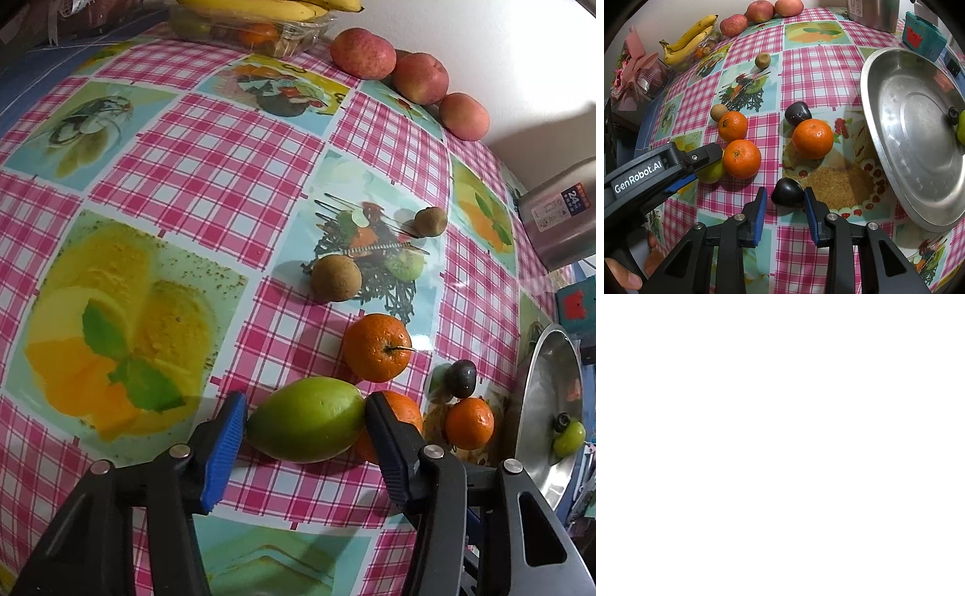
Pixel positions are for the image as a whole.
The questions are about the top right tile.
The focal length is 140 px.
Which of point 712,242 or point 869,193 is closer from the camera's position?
point 712,242

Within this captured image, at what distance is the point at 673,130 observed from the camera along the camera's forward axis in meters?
0.223

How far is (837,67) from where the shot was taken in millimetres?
148

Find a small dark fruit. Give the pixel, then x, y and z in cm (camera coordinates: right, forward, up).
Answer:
(787,194), at (0.3, 11.2, -3.2)

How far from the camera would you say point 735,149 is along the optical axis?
0.124m

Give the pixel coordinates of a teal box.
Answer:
[924, 36]

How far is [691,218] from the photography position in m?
0.160

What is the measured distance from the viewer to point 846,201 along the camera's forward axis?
0.380 ft

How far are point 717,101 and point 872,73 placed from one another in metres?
0.223

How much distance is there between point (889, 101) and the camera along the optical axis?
0.390 feet

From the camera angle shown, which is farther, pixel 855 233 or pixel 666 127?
pixel 666 127

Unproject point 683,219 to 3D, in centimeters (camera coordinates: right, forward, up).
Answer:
(-16.3, 16.4, -10.3)

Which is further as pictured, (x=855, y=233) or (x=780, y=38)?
(x=780, y=38)

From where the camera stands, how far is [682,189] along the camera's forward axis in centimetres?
17.9

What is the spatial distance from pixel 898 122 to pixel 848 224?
0.127 m

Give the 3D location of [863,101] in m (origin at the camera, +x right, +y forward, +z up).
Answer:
(0.069, 0.099, 0.047)

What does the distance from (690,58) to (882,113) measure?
467 mm

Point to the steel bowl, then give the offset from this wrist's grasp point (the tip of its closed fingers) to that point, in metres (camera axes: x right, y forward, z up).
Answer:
[886,74], offset (0.129, -0.012, 0.139)

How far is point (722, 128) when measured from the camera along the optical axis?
141 mm

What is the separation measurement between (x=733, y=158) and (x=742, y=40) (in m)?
0.297
